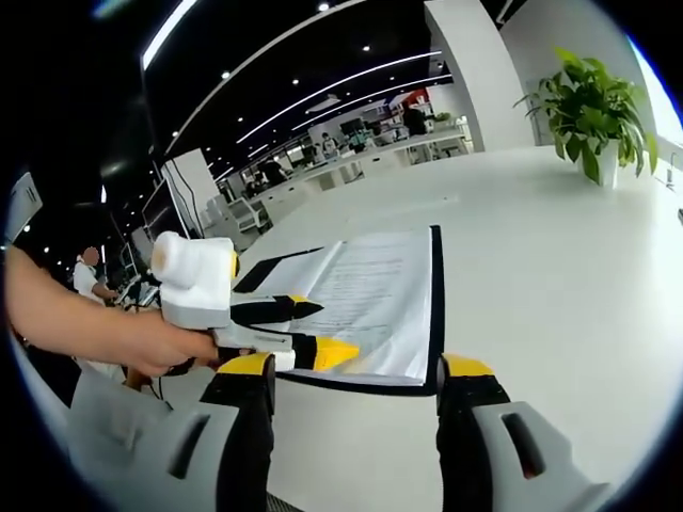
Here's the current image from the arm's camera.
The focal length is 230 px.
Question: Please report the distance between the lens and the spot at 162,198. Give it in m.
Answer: About 0.512 m from the camera.

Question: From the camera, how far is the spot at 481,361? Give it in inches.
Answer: 6.5 in, roughly.

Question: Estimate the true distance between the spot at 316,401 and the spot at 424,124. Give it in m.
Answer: Estimated: 4.799 m.

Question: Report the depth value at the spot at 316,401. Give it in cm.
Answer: Looks like 19.3 cm.

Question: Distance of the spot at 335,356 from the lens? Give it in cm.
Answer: Approximately 19.9 cm.

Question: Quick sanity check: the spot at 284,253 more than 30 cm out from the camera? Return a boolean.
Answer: True

